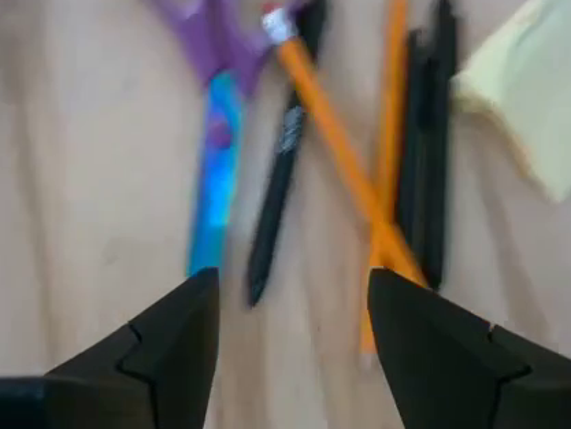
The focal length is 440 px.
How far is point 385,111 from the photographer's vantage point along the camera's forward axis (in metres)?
0.202

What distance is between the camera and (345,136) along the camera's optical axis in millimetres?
205

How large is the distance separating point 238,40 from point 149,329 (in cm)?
15.8

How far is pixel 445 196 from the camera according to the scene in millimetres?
197

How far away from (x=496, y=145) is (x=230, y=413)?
0.178 meters

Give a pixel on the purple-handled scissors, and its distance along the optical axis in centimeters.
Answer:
[211, 122], 19.2 centimeters

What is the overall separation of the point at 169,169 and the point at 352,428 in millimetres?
140

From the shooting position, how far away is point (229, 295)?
0.195 meters

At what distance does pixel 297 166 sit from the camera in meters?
0.212

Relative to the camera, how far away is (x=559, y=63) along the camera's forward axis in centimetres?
20.5

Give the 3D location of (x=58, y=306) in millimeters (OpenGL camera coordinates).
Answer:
(-95, -38, -179)

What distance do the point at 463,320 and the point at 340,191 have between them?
0.455 feet

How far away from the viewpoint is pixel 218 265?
0.189 m

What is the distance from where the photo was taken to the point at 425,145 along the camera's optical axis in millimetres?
199

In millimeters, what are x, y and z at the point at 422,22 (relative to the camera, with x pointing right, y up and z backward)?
(65, 91, -214)
